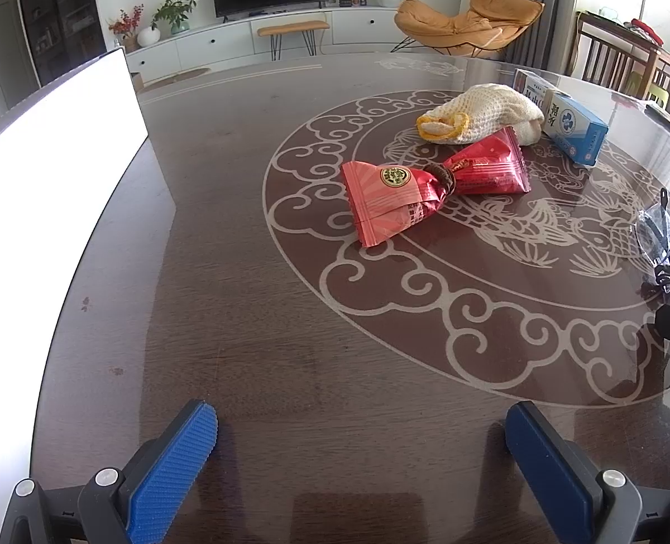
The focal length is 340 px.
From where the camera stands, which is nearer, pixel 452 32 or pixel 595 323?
pixel 595 323

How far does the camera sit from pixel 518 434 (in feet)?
0.28

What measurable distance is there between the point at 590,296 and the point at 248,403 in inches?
6.13

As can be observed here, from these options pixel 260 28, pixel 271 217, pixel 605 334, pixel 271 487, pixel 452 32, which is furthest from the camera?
pixel 260 28

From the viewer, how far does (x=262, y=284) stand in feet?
0.47

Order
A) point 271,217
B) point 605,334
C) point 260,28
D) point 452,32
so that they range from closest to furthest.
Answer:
point 605,334 → point 271,217 → point 452,32 → point 260,28

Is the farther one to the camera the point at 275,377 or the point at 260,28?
the point at 260,28

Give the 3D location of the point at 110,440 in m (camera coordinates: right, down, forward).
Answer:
(-0.088, 0.061, 0.099)

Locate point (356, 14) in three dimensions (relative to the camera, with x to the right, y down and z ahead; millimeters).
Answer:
(116, -1907, 1990)

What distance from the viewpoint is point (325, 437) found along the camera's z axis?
100 millimetres

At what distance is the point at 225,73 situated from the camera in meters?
0.40

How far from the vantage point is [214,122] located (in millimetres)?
271

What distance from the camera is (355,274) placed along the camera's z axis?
0.472 ft

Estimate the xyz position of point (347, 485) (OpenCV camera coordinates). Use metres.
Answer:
(0.003, 0.064, 0.089)

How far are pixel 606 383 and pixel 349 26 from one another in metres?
2.71

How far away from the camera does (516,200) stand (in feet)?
0.58

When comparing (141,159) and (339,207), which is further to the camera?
(141,159)

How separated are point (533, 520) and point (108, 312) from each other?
19.5 cm

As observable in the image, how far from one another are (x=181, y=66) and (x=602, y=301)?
2.90 m

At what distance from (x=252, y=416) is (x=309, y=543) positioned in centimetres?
4.7

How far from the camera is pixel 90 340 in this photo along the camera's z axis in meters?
0.13

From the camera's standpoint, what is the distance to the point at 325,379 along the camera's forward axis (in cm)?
11.4

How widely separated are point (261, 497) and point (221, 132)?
0.843 feet
